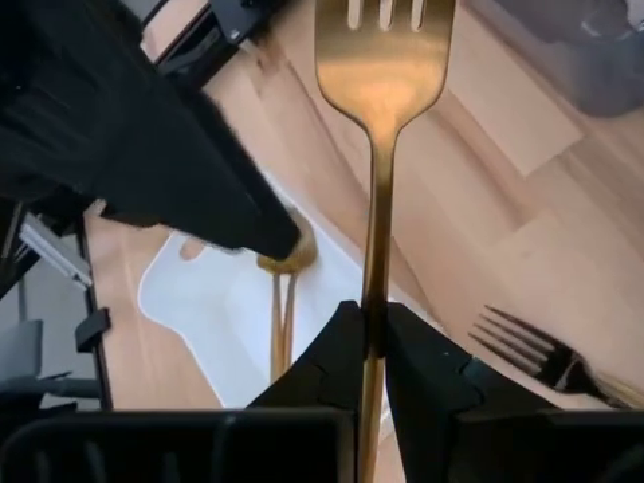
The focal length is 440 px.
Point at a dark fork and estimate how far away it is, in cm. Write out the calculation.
Position in the image: (538, 354)
Edges: (555, 389), (578, 351)
Apparent size = √((578 - 555)² + (389 - 351)²) = 44 px
Real size ≈ 2.4 cm
Depth = focal length × real size / apparent size = 440 × 2.4 / 44 = 24.0 cm
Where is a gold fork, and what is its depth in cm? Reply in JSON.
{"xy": [381, 65], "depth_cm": 9.1}
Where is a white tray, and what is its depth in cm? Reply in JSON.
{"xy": [204, 294], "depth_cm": 35.9}
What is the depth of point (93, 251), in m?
0.519
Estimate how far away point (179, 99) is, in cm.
9.5
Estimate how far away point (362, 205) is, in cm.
33.0
